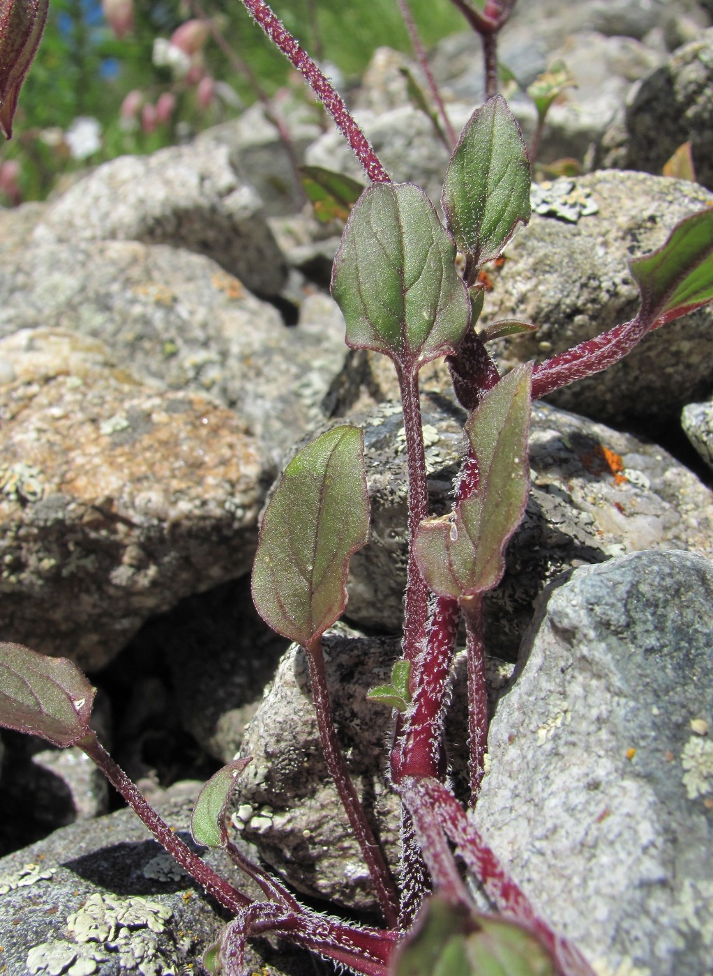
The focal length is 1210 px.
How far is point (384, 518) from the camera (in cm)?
19.2
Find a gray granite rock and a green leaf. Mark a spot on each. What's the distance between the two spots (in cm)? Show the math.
Gray granite rock: pixel (173, 212), depth ≈ 32.2 cm
Green leaf: pixel (493, 500), depth ≈ 15.8 cm
Difference across the image ≈ 10.1 cm
Depth difference = 32.2 - 15.8 = 16.4 cm
Total distance = √(difference across the image² + depth difference²) = √(10.1² + 16.4²) = 19.3 cm
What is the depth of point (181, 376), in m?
0.28
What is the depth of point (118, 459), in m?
0.22
